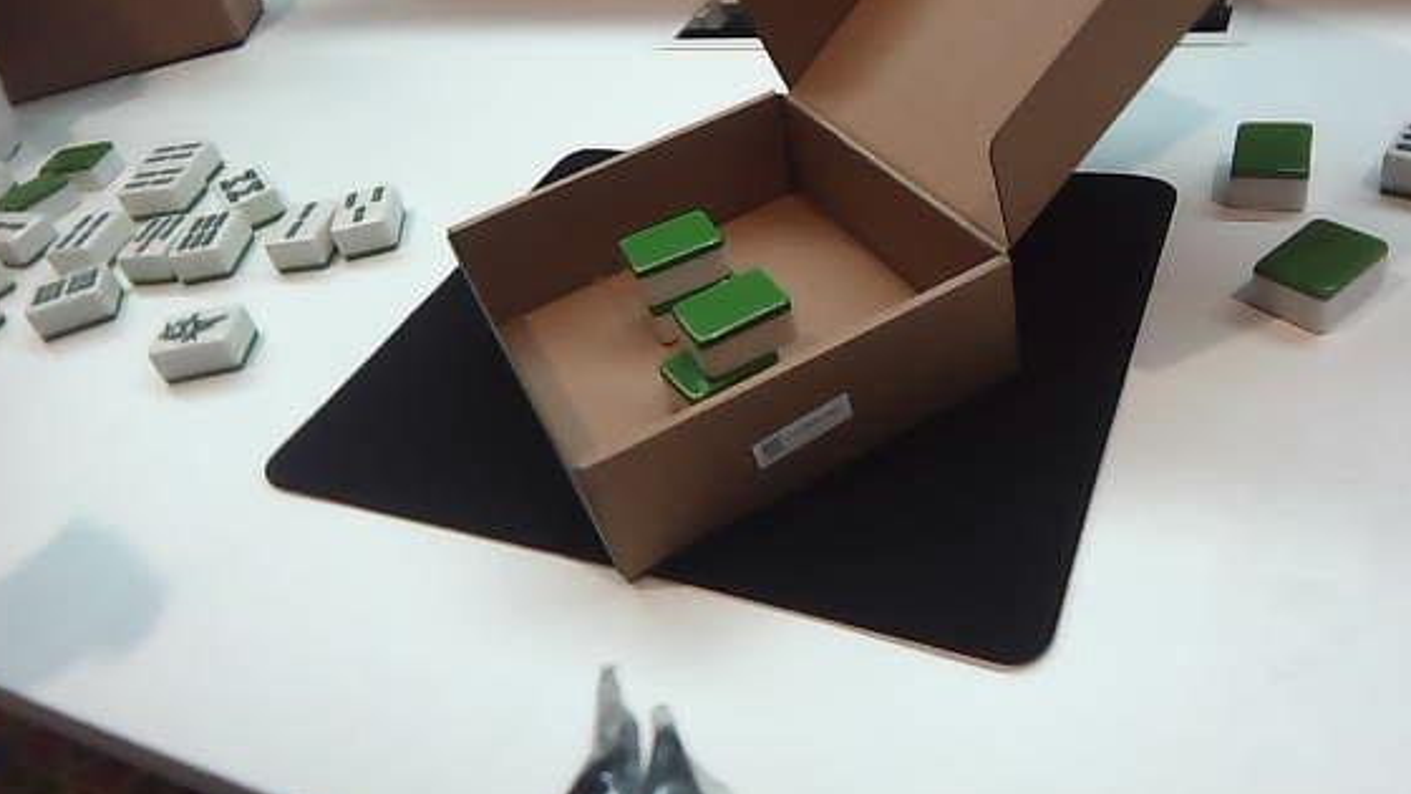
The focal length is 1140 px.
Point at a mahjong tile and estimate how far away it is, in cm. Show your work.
Location: (366, 225)
Edges: (330, 230), (404, 212)
Size in the image = sqrt((404 - 330)^2 + (230 - 212)^2) = 76 px
Actual size ≈ 4.2 cm
Distance = focal length * actual size / size in the image = 1140 * 4.2 / 76 = 63.0 cm
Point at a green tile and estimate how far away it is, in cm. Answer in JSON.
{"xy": [1324, 253], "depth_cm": 47.3}
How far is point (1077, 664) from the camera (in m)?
0.372
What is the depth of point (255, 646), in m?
0.453
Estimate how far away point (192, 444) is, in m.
0.567
